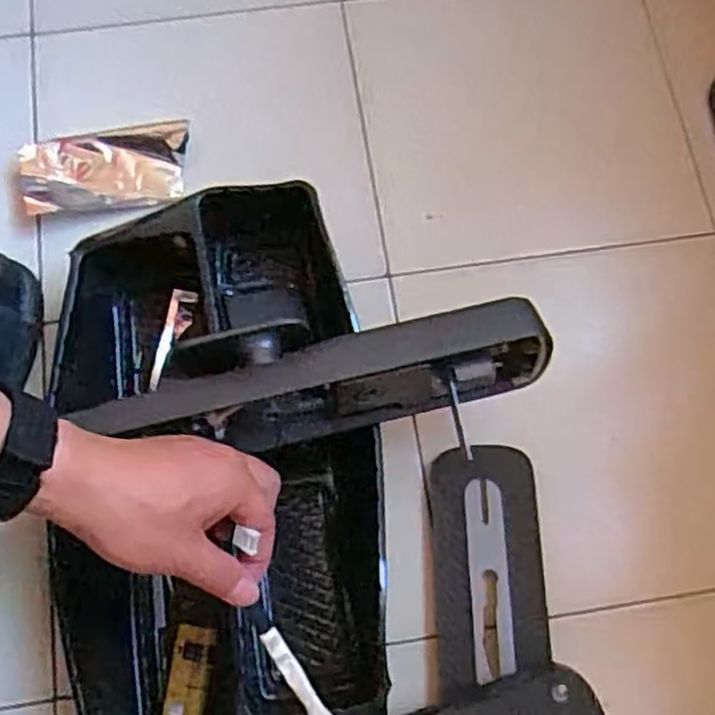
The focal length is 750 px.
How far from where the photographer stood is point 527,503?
0.577 m

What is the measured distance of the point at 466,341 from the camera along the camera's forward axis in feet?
1.557

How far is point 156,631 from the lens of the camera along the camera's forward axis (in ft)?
1.799

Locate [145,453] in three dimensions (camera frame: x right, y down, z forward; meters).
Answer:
(-0.106, 0.048, 0.376)

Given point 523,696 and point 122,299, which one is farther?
point 122,299

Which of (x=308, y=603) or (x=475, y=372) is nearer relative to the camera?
(x=475, y=372)

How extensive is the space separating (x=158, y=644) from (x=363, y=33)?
22.86 inches

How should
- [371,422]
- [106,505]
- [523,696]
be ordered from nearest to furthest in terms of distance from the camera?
[106,505]
[523,696]
[371,422]

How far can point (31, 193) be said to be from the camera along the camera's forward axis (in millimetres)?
634

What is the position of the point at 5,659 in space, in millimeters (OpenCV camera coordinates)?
(-259, 223, 549)

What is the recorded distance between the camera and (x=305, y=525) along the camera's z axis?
588 mm

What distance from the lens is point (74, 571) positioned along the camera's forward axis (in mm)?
547

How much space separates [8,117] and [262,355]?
51.7 centimetres

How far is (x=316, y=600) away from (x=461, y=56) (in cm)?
53.9

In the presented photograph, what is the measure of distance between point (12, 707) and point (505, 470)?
1.328ft

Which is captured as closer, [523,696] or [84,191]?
[523,696]

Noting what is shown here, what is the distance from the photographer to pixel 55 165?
641 mm

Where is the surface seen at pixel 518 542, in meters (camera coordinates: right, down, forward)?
(0.125, 0.144, 0.573)

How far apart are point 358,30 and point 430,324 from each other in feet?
1.276

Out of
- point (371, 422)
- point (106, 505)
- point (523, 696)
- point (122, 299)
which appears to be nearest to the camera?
point (106, 505)

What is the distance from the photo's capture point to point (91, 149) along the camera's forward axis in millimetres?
644

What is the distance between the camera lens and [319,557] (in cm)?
58.1

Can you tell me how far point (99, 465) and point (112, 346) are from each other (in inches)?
11.14
